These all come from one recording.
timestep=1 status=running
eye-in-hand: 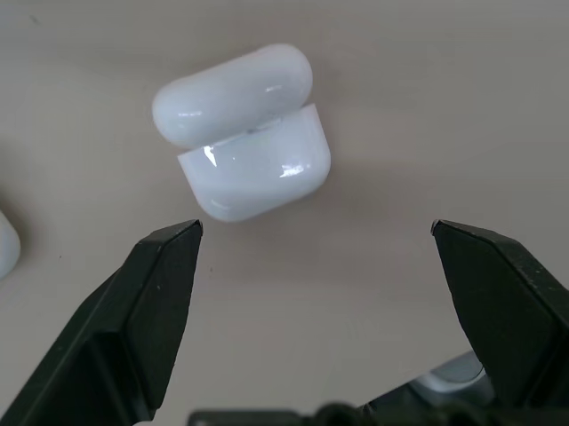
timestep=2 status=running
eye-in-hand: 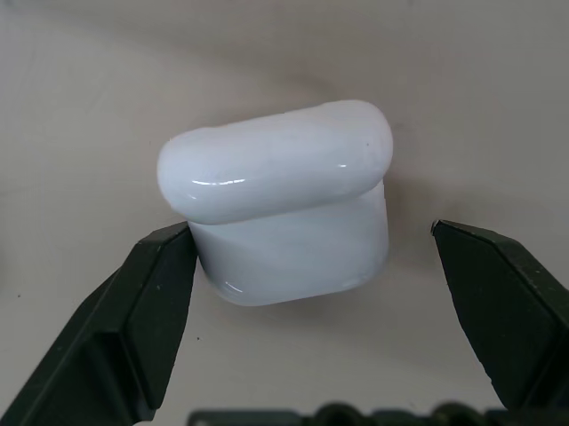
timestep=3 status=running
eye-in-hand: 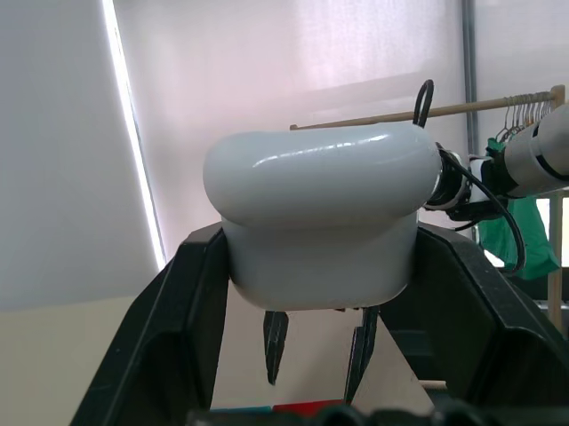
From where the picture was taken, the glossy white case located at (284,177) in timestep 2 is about 7cm away.
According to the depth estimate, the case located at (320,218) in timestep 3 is 8cm from the camera.
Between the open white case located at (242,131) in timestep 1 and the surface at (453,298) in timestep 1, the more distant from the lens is the open white case located at (242,131) in timestep 1.
